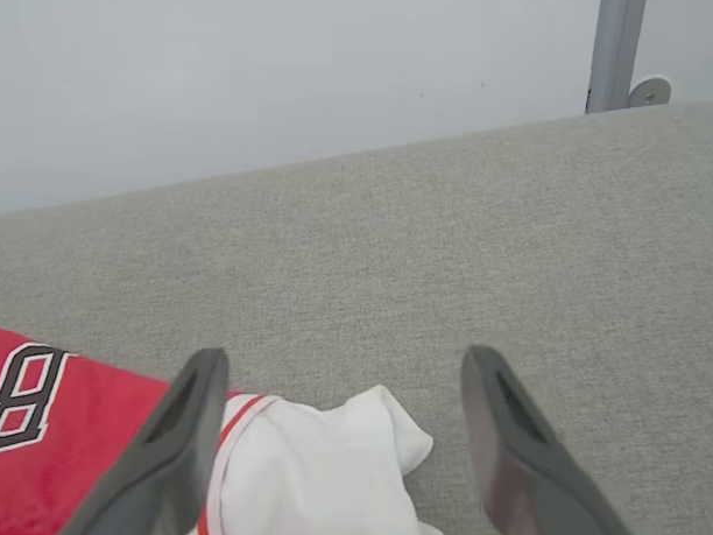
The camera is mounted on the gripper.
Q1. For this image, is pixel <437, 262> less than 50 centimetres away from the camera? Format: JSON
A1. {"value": true}

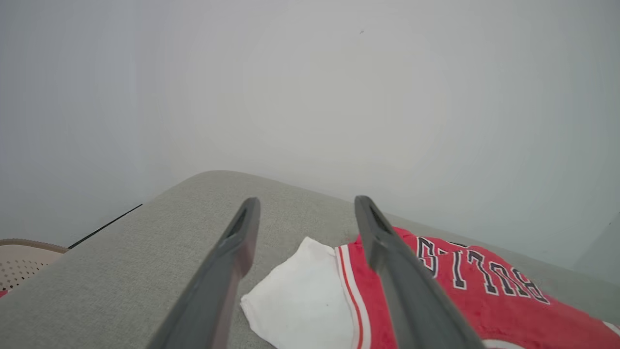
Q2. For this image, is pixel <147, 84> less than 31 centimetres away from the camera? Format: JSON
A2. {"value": false}

